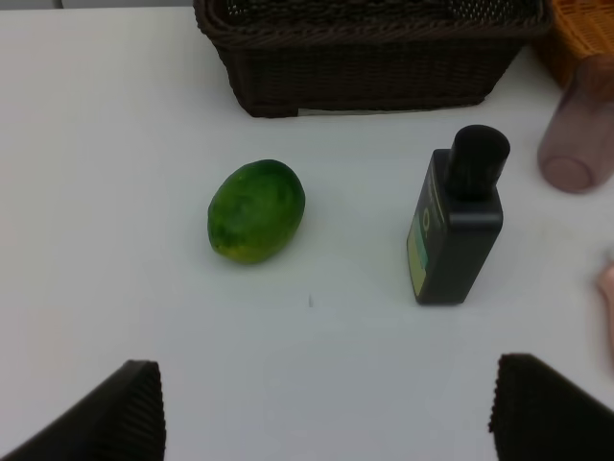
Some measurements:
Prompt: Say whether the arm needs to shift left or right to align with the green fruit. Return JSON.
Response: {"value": "left"}

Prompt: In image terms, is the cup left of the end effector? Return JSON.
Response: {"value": false}

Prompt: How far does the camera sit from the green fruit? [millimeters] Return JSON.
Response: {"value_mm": 392}

